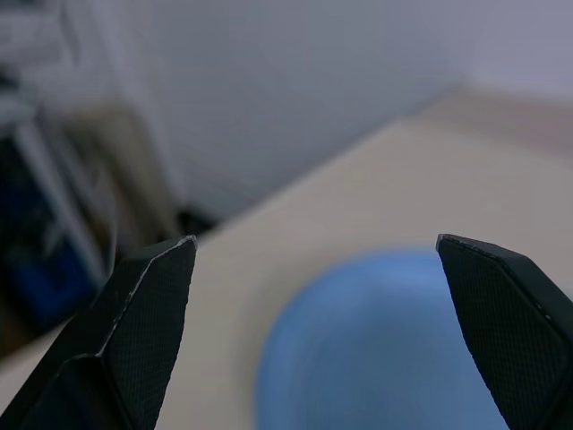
Along the camera's viewing axis, the surface at column 279, row 361 is 7.6 inches out.
Seen from the camera, the surface at column 55, row 226 lies further off than the surface at column 220, row 236 by about 29.2 inches.
The scene depth at the surface at column 463, row 324 is 3.5 inches.
Of the surface at column 545, row 334 and the surface at column 366, row 332, the one nearer the lens is the surface at column 545, row 334.
The camera's distance to the surface at column 18, row 116 comes out to 34.6 inches.
